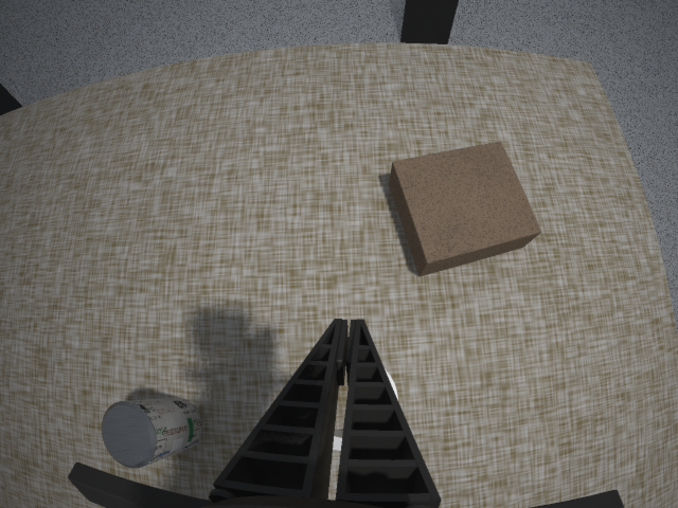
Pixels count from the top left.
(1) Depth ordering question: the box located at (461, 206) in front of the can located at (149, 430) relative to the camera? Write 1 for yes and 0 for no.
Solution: 0
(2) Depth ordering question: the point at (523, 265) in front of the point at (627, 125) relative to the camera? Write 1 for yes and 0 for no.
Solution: 1
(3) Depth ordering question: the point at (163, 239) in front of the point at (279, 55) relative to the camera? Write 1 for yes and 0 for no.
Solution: 1
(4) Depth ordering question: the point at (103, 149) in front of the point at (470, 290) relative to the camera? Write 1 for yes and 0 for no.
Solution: 0
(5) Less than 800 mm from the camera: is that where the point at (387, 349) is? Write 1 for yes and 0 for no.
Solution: 1
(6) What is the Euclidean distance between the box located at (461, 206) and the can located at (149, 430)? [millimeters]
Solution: 399 mm
